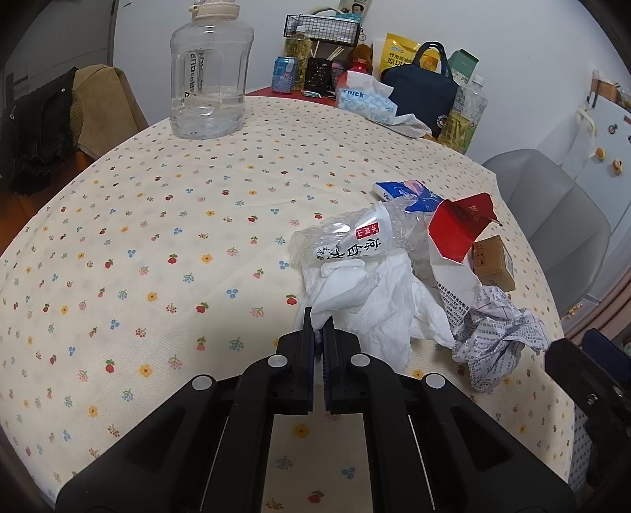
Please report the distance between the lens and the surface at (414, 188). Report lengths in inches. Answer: 10.3 inches
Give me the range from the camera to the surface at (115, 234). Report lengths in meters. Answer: 0.152 meters
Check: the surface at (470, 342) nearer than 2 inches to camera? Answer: No
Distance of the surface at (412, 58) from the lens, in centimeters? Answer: 54.9 centimeters
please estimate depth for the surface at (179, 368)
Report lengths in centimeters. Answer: 10.5 centimeters
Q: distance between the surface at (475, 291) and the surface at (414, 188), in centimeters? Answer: 17.5 centimeters
